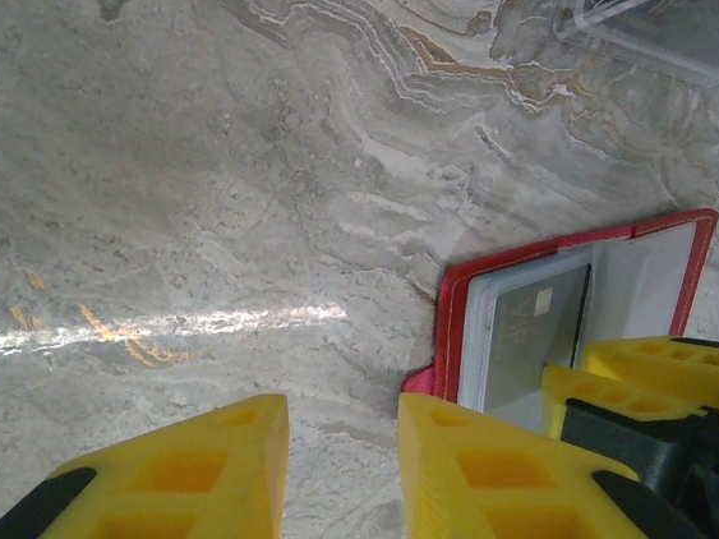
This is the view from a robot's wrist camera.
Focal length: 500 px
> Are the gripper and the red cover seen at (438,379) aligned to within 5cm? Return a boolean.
false
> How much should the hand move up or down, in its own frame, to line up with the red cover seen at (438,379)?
down 6.0cm
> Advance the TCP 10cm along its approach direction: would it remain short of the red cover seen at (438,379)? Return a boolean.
false
